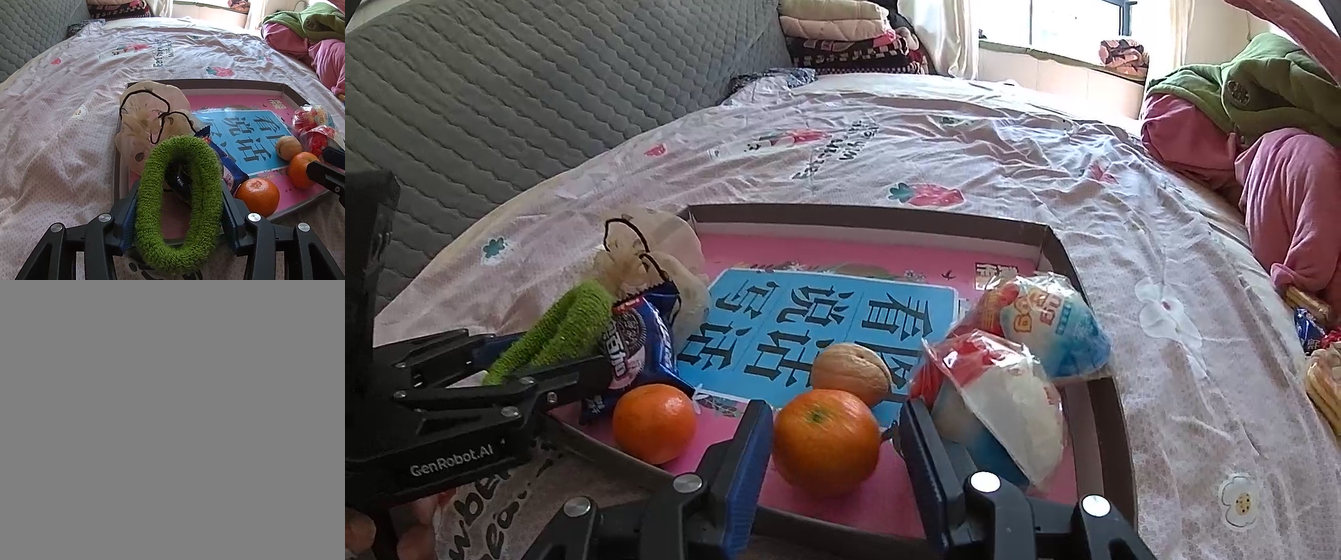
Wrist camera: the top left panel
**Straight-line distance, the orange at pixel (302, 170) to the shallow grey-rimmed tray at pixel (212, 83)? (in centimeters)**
19.4 centimeters

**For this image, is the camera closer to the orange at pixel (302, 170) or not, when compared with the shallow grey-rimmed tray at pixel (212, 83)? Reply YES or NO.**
YES

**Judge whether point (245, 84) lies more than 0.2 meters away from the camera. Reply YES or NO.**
YES

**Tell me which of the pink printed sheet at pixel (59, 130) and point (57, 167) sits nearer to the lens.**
point (57, 167)

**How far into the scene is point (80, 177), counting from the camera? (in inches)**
6.2 inches

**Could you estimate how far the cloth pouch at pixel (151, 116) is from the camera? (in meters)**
0.152 meters

